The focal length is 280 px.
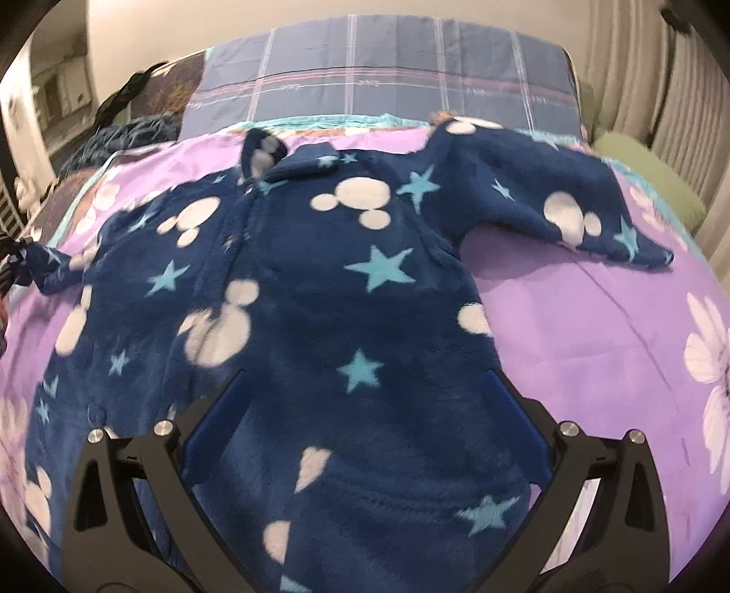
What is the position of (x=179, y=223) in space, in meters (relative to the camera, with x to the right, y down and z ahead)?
(-0.224, -0.083, 0.282)

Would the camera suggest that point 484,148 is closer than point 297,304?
No

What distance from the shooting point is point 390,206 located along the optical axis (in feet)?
0.892

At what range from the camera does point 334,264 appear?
0.759 feet

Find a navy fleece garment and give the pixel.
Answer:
(319, 283)

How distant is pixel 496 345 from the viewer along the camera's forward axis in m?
0.170

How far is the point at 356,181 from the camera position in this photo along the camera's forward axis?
304 mm

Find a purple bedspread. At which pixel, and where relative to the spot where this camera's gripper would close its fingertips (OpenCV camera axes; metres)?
[593,319], offset (0.192, -0.013, 0.049)

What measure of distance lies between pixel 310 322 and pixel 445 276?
0.106 m

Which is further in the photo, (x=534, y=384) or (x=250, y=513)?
(x=534, y=384)

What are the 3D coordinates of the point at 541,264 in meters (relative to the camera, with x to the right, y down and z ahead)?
(0.165, -0.025, 0.223)

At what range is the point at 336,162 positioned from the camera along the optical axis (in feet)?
1.041

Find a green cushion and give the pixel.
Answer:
(647, 173)

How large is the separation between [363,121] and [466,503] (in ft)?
2.844

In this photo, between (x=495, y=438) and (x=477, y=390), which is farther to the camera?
(x=477, y=390)

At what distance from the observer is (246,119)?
724 millimetres

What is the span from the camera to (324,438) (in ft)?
0.441

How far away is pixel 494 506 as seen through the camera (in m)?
0.096

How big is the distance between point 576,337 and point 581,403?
5.5cm

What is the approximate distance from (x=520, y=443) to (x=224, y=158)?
73.9 cm
